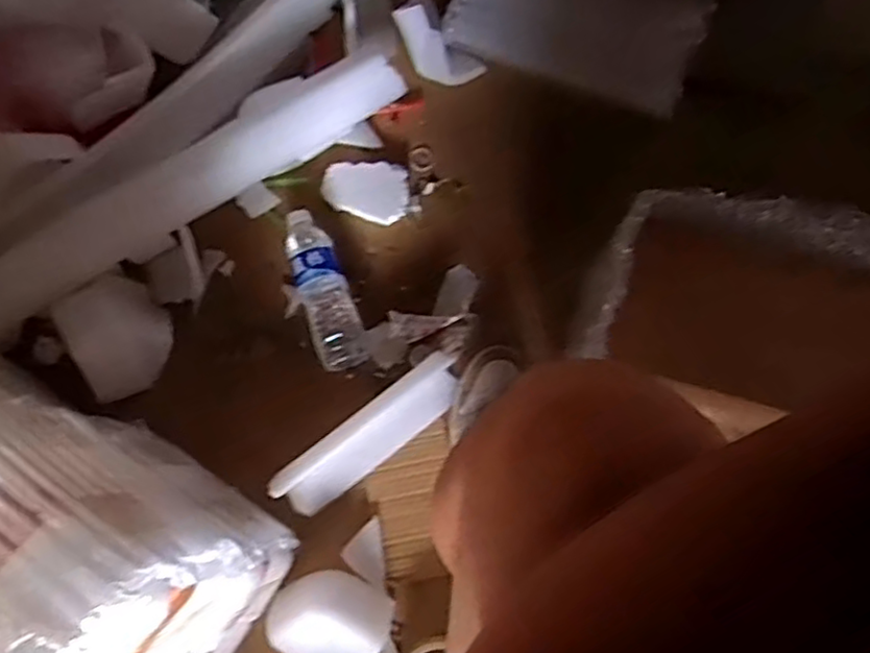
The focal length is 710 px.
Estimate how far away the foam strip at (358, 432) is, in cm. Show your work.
Endpoints: (272, 498), (456, 355)
True size ≈ 28.3 cm
Apparent size = √((456 - 272)² + (498 - 355)²) = 233 px
Depth = focal length · true size / apparent size = 710 · 28.3 / 233 = 86.2 cm
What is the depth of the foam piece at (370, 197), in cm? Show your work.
Endpoints: (320, 191), (409, 191)
True size ≈ 12.1 cm
Apparent size = 409 - 320 = 89 px
Depth = focal length · true size / apparent size = 710 · 12.1 / 89 = 96.5 cm
